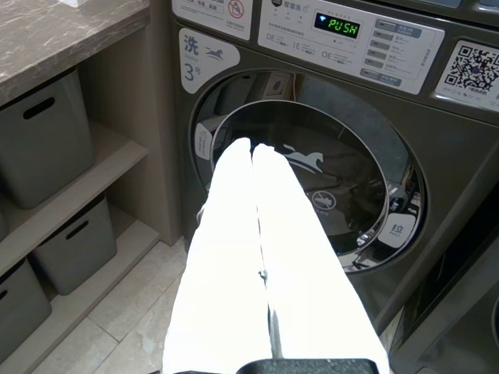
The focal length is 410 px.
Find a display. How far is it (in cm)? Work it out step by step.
Pixel: (328, 23)
Endpoints: (315, 20), (357, 31)
Size in pixels = sqrt((357 - 315)^2 + (31 - 20)^2) = 43 px
Real size ≈ 6.7 cm
Depth = focal length * real size / size in pixels = 410 * 6.7 / 43 = 63.9 cm
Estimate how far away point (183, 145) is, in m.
1.05
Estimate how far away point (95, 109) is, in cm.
118.8
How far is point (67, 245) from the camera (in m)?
1.14
